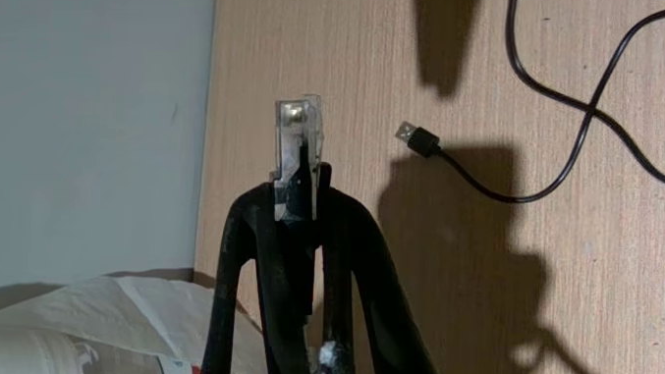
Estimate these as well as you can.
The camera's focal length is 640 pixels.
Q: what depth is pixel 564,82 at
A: Approx. 41.1 centimeters.
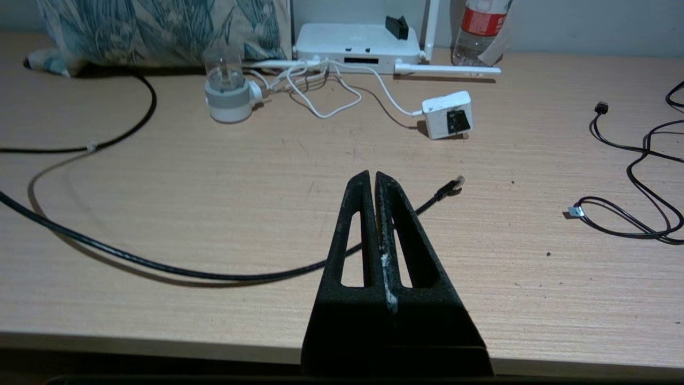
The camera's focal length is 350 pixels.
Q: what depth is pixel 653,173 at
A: Approx. 42.5 centimeters.
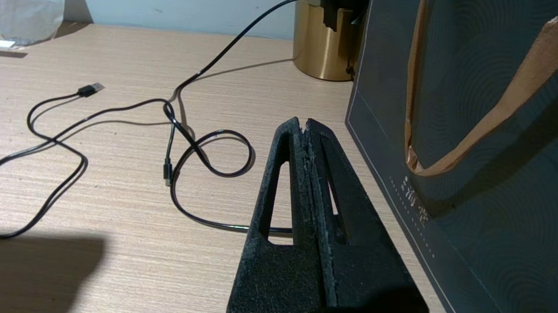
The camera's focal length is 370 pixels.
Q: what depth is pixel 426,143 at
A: Approx. 30.8 centimeters.
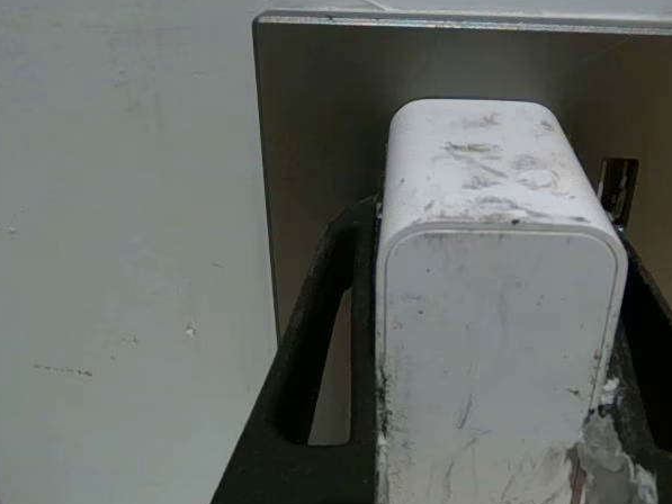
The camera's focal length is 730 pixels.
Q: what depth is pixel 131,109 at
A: Approx. 13.6 centimeters.
